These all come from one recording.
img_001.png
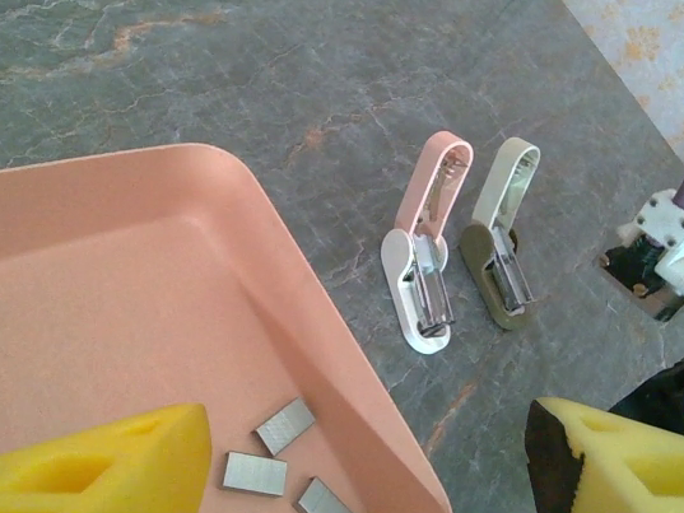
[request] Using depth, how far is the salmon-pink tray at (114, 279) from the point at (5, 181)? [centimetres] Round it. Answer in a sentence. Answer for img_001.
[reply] The actual distance between the salmon-pink tray at (114, 279) and the point at (5, 181) is close to 6 centimetres.
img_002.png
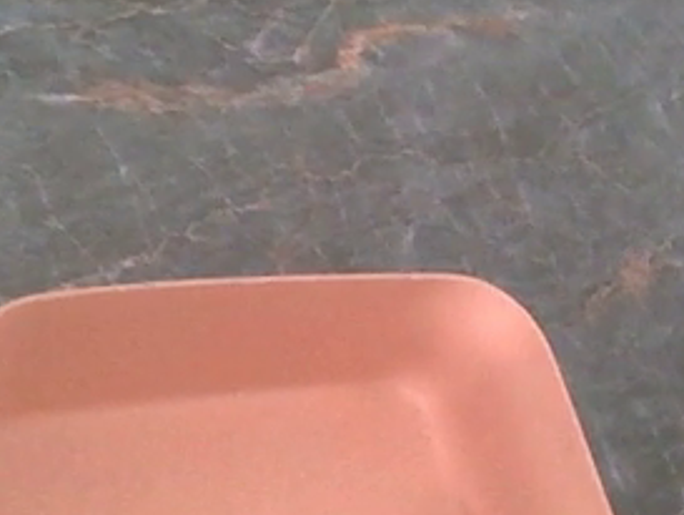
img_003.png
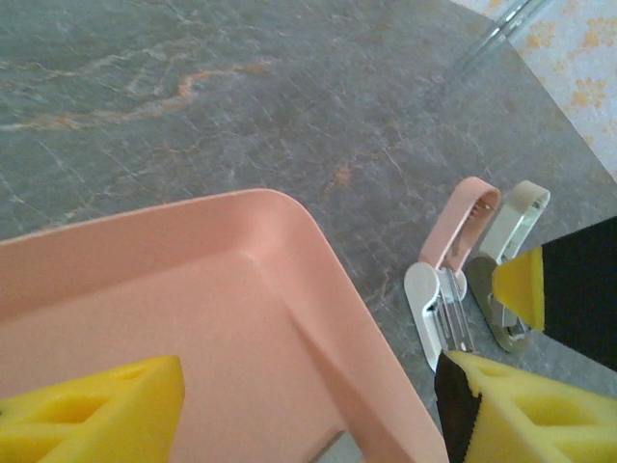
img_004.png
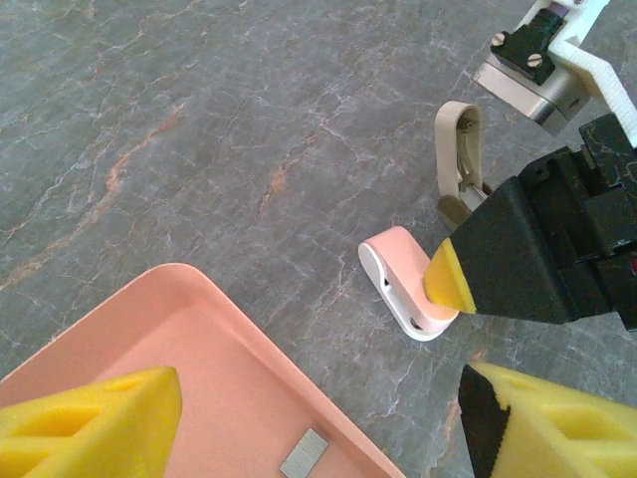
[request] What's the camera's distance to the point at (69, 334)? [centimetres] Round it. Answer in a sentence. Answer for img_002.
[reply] The camera sees the point at (69, 334) at a depth of 19 centimetres.
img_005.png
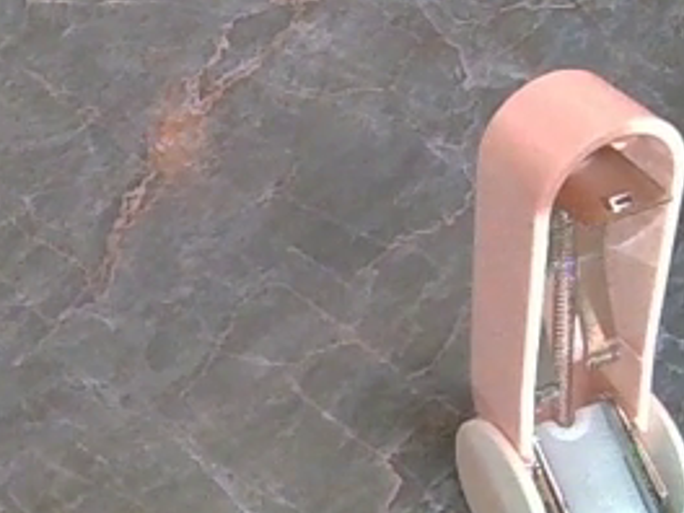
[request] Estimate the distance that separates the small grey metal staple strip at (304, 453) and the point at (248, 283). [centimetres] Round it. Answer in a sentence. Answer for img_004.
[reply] The vector from the small grey metal staple strip at (304, 453) to the point at (248, 283) has a length of 10 centimetres.
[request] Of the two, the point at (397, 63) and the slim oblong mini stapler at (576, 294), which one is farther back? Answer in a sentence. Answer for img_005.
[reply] Measured from the camera, the farther of the point at (397, 63) and the slim oblong mini stapler at (576, 294) is the point at (397, 63).
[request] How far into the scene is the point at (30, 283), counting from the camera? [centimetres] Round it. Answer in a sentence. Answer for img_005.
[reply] The depth of the point at (30, 283) is 18 centimetres.
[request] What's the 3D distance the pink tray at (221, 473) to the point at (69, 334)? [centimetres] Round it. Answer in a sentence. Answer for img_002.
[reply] The 3D distance between the pink tray at (221, 473) and the point at (69, 334) comes to 5 centimetres.
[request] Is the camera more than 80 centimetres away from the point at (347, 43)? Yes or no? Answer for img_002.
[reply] no
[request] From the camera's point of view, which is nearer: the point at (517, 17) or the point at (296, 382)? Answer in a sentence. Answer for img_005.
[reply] Comparing the point at (517, 17) and the point at (296, 382), the smaller distance from the camera belongs to the point at (296, 382).
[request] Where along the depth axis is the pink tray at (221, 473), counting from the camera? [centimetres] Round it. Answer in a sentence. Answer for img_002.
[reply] The depth of the pink tray at (221, 473) is 22 centimetres.
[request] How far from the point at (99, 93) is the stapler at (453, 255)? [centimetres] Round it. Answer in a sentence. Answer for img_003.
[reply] Taking depth into account, the stapler at (453, 255) and the point at (99, 93) are 22 centimetres apart.
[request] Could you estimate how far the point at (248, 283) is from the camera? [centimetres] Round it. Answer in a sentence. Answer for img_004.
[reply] The distance from the camera to the point at (248, 283) is 24 centimetres.
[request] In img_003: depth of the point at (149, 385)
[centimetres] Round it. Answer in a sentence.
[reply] The camera sees the point at (149, 385) at a depth of 8 centimetres.
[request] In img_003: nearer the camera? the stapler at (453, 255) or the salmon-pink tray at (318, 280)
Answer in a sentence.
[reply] Checking the stapler at (453, 255) against the salmon-pink tray at (318, 280), the one with less depth is the salmon-pink tray.
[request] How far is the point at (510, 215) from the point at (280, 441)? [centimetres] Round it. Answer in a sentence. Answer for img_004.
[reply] A string stretched from the point at (510, 215) to the point at (280, 441) would measure 15 centimetres.
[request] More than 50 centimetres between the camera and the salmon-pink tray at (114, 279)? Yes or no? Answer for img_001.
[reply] no
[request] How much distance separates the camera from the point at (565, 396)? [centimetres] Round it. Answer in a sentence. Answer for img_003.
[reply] The depth of the point at (565, 396) is 7 centimetres.
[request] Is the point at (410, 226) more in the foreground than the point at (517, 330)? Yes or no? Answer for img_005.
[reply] no
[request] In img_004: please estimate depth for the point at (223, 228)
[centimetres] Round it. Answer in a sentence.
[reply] The point at (223, 228) has a depth from the camera of 25 centimetres.
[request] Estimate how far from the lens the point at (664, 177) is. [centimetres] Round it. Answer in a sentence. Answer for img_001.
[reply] The point at (664, 177) lies at roughly 56 centimetres from the camera.
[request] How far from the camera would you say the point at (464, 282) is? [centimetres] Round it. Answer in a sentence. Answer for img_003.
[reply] The depth of the point at (464, 282) is 23 centimetres.
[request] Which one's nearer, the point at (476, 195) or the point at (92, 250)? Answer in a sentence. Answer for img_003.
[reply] The nearer to the camera, of the point at (476, 195) and the point at (92, 250), is the point at (92, 250).
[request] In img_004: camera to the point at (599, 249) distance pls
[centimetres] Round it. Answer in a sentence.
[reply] Along the camera's viewing axis, the point at (599, 249) is 13 centimetres out.
